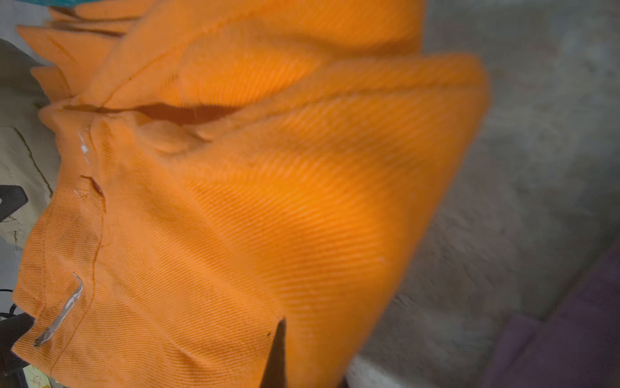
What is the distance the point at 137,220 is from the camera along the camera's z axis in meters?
0.13

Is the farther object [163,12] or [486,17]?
[163,12]

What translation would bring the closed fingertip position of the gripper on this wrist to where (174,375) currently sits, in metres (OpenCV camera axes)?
(-0.077, 0.046, 0.032)

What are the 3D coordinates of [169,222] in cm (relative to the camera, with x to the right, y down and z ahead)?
(-7.3, 1.2, 11.8)

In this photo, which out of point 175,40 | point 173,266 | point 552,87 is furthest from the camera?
point 173,266

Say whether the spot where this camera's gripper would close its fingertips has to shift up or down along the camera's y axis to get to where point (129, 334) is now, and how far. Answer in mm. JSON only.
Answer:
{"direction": "down", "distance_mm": 35}

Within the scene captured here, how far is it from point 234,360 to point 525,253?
12.6 cm

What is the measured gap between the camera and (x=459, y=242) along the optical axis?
7.7 centimetres

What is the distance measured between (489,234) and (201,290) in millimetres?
128

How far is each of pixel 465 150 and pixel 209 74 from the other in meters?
0.09

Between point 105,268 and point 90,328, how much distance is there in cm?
4.7

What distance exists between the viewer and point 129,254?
0.15 meters

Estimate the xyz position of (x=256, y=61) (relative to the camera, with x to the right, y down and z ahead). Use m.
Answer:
(-0.014, -0.038, 0.065)

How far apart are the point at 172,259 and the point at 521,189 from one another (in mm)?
154

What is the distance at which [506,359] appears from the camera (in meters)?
0.07

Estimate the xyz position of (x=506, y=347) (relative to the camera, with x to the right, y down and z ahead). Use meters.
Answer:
(0.070, 0.047, 0.074)

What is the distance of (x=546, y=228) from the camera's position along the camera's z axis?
6.5cm

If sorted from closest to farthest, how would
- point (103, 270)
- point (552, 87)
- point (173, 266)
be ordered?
point (552, 87), point (173, 266), point (103, 270)

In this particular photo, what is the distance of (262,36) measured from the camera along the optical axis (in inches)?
2.50

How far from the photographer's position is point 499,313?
0.244 ft

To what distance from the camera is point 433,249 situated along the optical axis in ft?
0.27

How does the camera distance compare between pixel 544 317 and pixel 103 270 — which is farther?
pixel 103 270

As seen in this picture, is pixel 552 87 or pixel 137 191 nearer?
pixel 552 87

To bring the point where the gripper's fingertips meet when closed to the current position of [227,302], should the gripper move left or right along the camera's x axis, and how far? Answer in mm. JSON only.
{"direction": "left", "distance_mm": 38}

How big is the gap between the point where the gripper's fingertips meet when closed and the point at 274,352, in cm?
2.5

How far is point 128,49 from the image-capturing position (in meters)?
0.11

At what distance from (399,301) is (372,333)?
0.068 feet
